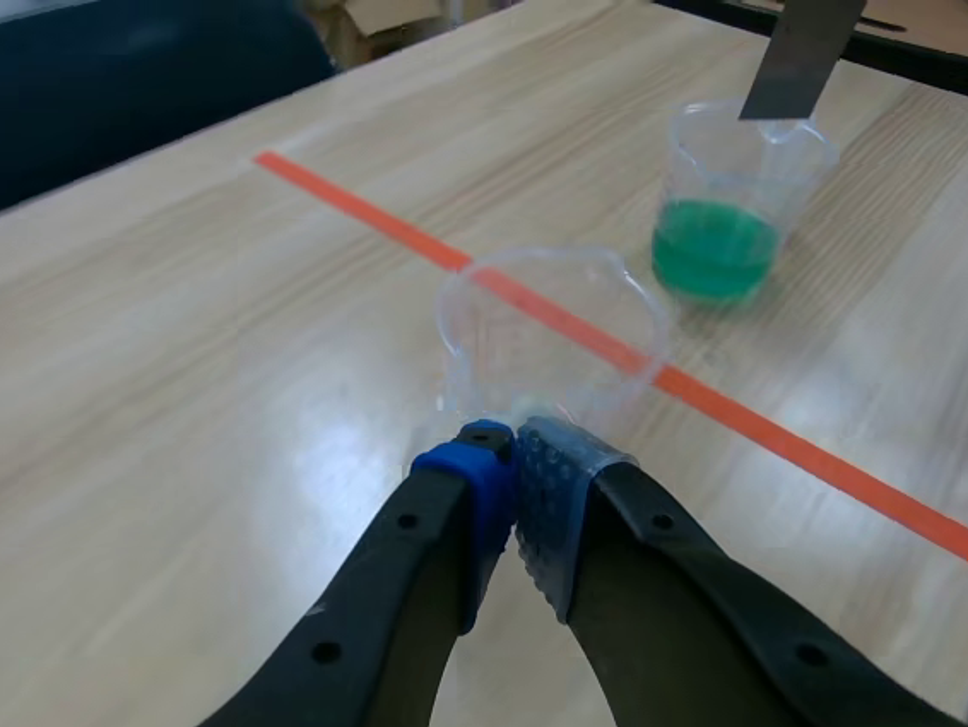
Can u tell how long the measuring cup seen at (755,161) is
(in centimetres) 10.7 centimetres
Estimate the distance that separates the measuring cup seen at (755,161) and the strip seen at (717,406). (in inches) 6.7 inches
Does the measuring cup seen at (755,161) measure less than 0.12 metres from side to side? Yes
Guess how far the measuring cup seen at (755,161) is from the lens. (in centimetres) 41.6 centimetres
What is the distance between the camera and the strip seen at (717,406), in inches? 14.3 inches
